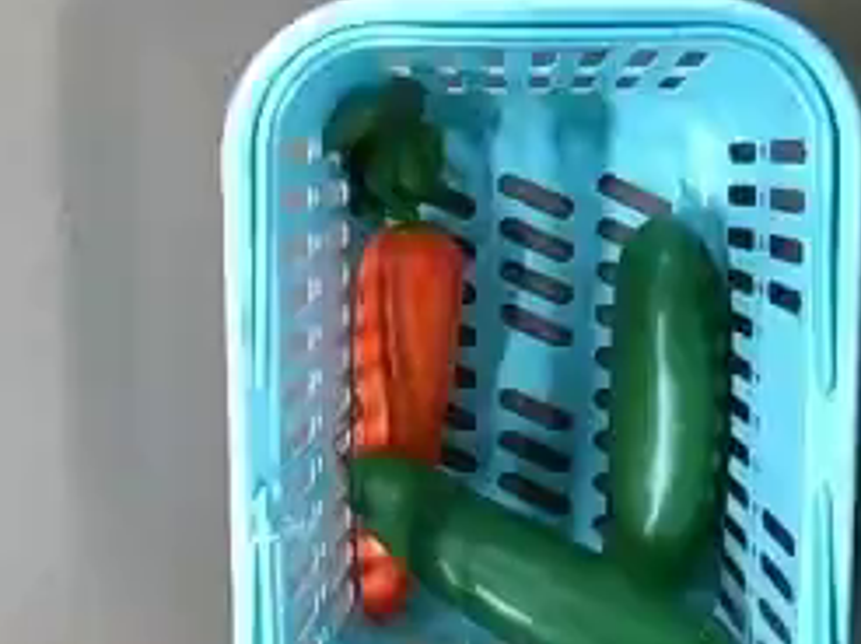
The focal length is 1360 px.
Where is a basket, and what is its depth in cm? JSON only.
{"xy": [593, 113], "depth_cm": 56.3}
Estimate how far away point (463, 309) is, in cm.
57.5
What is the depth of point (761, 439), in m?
0.50
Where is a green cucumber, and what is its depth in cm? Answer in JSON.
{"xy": [554, 596], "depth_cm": 50.7}
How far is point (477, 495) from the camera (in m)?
0.54
